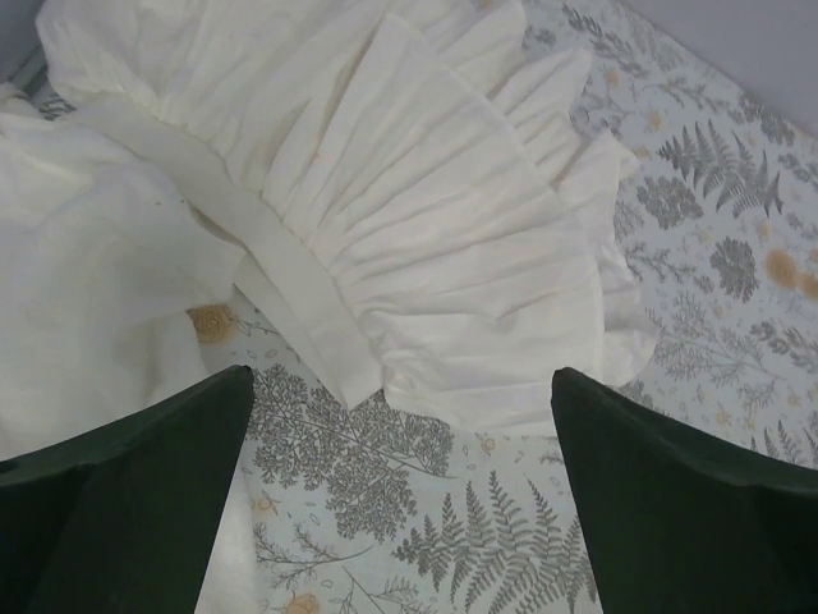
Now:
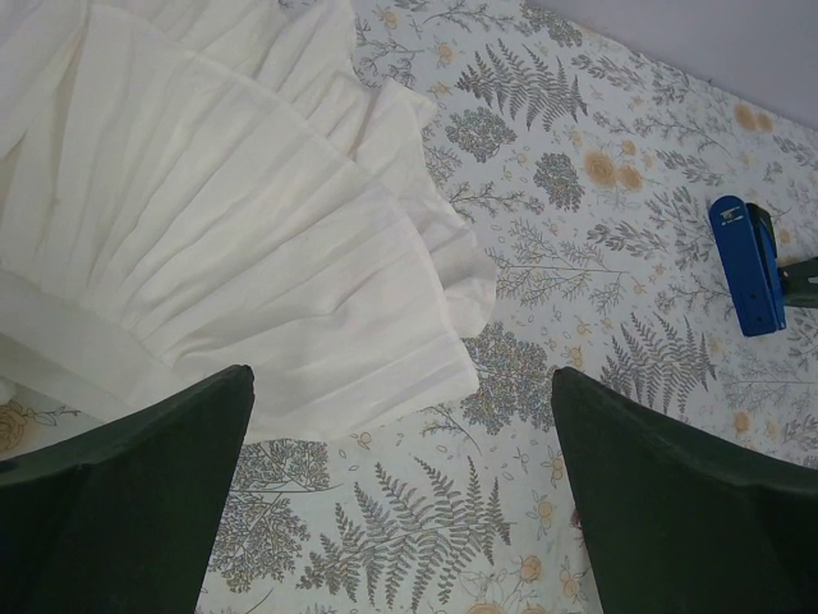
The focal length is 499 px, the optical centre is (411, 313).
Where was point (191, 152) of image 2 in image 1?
[423, 146]
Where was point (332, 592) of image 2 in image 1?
[420, 573]
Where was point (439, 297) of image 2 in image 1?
[598, 336]
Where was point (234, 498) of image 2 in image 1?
[364, 452]
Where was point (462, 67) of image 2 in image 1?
[667, 137]
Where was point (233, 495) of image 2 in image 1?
[363, 450]
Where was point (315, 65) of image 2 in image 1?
[542, 102]
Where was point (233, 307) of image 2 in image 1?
[418, 285]
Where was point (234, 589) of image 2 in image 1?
[341, 532]
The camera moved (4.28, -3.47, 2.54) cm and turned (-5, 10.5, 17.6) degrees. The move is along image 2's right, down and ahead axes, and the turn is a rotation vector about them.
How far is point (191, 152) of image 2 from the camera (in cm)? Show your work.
Same point in image 1: (423, 146)
Lens distortion: small
Without the rotation = (423, 146) rotated by (5, -10.5, -17.6) degrees = (270, 111)
Parallax in x = 270 − 191 = 79 px
Pixels from centre = 270 − 411 = -141 px
Depth = (focal length × move right − pixels from centre × move ahead) ÷ parallax = (499 × 4.28 − (-141) × 2.54) ÷ 79 = (2135.72 − (-358.14)) ÷ 79 = 2493.86 ÷ 79 = 31.6 cm
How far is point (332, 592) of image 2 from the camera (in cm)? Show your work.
Same point in image 1: (420, 573)
Lens distortion: small
Without the rotation = (420, 573) rotated by (5, -10.5, -17.6) degrees = (400, 520)
Parallax in y = 520 − 592 = -72 px
Pixels from centre = 520 − 313 = 207 px
Depth = (focal length × move down − pixels from centre × move ahead) ÷ parallax = (499 × (-3.47) − 207 × 2.54) ÷ (-72) = (-1731.53 − 525.78) ÷ (-72) = -2257.31 ÷ (-72) = 31.4 cm
